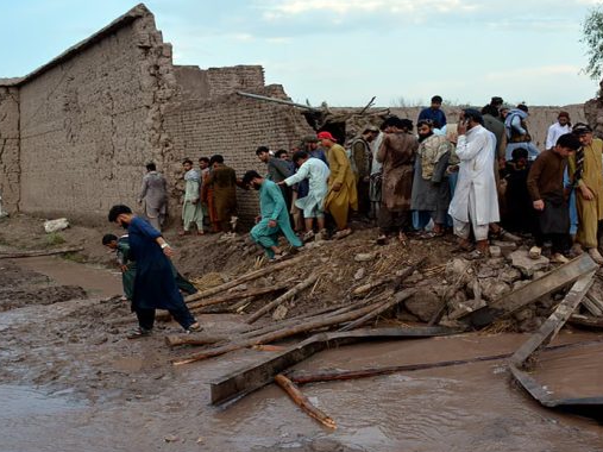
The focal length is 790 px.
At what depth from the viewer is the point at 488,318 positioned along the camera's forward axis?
7.58m

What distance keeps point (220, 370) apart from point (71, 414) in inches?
53.4

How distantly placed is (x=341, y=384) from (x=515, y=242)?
326 cm

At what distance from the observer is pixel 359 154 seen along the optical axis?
11170 millimetres

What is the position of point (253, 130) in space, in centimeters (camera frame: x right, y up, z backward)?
(-77, 154, -1277)

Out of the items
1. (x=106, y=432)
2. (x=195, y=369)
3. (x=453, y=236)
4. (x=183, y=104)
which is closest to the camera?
(x=106, y=432)

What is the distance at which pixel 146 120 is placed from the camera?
14940 millimetres

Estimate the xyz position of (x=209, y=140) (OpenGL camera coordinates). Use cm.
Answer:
(-161, 149, -1387)

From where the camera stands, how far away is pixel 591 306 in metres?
7.42

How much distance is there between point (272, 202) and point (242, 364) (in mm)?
3867

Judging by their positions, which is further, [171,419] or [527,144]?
[527,144]

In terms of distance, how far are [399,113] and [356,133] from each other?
2.49 m

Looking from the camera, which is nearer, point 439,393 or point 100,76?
point 439,393

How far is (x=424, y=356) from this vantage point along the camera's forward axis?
683cm

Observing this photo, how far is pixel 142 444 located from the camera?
5.14 metres

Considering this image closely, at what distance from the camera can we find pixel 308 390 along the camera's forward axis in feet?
19.9

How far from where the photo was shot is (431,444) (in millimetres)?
4876

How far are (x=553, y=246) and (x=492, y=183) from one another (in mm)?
900

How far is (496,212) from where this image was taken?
8300mm

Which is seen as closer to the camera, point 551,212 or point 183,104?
point 551,212

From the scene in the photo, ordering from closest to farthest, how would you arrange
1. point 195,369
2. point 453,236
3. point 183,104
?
point 195,369, point 453,236, point 183,104

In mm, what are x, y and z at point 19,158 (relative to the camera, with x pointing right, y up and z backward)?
(-8515, 2030, -23774)

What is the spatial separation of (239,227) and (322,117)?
240 cm
